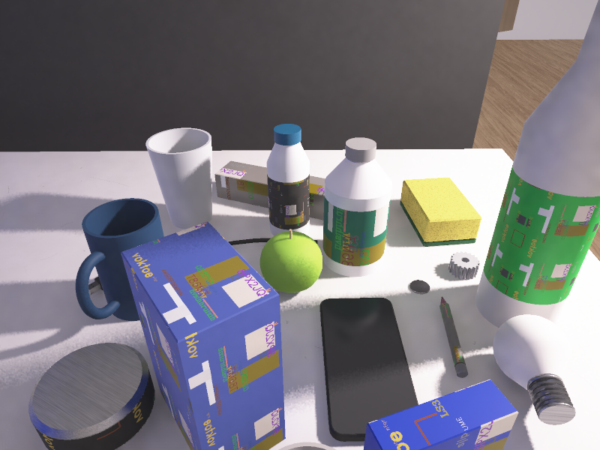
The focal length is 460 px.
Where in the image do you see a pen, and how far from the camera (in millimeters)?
(453,340), 410 millimeters

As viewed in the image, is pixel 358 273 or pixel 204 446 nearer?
pixel 204 446

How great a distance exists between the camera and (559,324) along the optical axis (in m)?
0.437

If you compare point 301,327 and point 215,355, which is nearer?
point 215,355

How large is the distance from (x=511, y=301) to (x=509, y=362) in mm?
69

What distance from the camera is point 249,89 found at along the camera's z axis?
862 mm

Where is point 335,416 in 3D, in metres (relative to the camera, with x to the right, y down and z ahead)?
(0.027, 0.146, 0.349)

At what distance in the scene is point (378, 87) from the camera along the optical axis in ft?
2.821

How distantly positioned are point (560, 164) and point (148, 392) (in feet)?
1.156

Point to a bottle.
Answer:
[288,181]

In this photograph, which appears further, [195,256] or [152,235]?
[152,235]

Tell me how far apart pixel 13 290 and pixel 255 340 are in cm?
34.9

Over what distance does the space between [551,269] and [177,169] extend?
38.7 centimetres

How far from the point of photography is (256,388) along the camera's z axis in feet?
0.954

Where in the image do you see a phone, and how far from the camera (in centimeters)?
(363, 365), 38.8 centimeters

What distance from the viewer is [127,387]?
341 millimetres

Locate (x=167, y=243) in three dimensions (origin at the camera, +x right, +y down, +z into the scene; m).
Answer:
(-0.087, 0.012, 0.302)

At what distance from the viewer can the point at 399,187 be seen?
0.657 m

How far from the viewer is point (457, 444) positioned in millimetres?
275

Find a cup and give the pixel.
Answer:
(184, 174)

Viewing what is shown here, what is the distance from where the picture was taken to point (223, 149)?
3.054 feet
